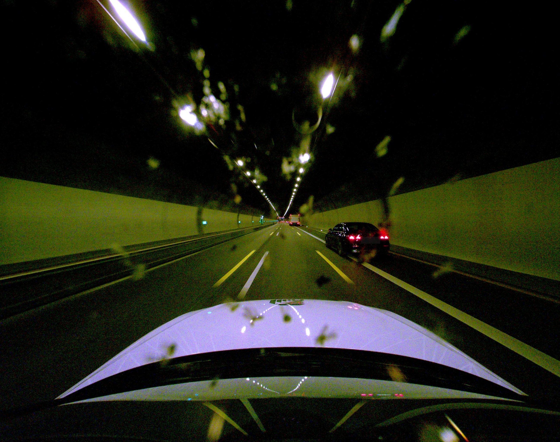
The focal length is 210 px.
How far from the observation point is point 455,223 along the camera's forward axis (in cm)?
843

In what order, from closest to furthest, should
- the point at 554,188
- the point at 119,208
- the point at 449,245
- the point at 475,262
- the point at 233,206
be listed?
the point at 554,188, the point at 475,262, the point at 449,245, the point at 119,208, the point at 233,206

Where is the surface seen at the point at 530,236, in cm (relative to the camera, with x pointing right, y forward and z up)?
(687, 583, -45)

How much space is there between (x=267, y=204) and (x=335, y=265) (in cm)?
6503

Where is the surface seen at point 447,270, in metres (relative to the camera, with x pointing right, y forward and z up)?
(4.88, 6.23, -1.49)

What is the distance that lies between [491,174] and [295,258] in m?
7.07

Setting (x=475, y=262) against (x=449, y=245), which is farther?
(x=449, y=245)

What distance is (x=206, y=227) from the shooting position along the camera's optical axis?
2623 cm

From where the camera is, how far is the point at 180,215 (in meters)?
19.9

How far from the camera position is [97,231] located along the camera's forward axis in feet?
36.4

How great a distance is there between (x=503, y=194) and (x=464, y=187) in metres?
1.40

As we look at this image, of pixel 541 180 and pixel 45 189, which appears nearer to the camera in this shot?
pixel 541 180

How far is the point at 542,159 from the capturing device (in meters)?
5.35

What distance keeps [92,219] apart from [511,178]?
17.3 meters

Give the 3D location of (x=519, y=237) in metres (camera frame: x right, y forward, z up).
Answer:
(6.86, 6.09, -0.51)

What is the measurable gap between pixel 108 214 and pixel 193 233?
34.2 feet

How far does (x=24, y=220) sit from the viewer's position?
8.02 m

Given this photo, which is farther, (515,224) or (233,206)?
(233,206)

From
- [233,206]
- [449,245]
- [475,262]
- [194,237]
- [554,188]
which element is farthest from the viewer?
[233,206]

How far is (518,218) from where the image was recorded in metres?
6.16

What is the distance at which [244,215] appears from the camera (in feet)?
166

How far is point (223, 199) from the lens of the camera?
3001cm

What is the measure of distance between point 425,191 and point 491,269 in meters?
4.70
